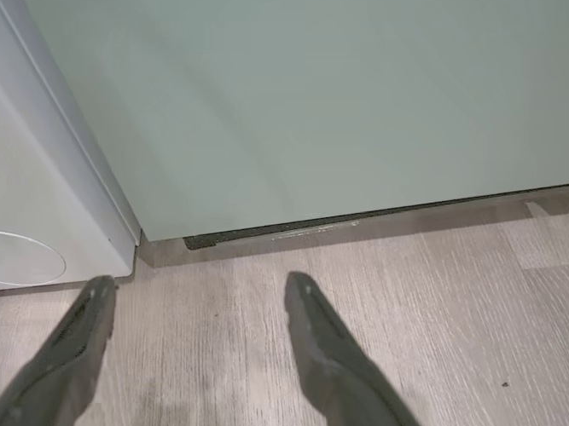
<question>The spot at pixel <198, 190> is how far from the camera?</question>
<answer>33.1 cm.</answer>
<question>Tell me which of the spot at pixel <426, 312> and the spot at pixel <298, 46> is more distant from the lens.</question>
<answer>The spot at pixel <426, 312>, I'd say.</answer>
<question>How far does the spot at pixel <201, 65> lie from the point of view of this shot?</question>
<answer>Its depth is about 23.8 cm.</answer>
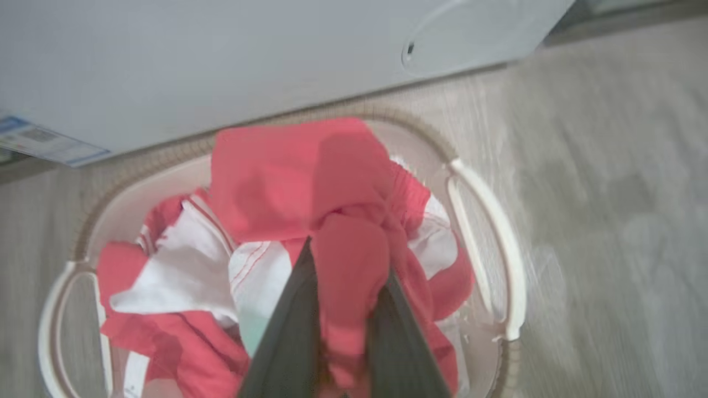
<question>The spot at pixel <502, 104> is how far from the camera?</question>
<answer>35.9 cm.</answer>
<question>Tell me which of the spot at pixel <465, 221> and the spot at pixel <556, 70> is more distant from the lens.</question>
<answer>The spot at pixel <556, 70>, I'd say.</answer>
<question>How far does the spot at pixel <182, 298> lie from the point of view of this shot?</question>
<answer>Its depth is about 18.7 cm.</answer>
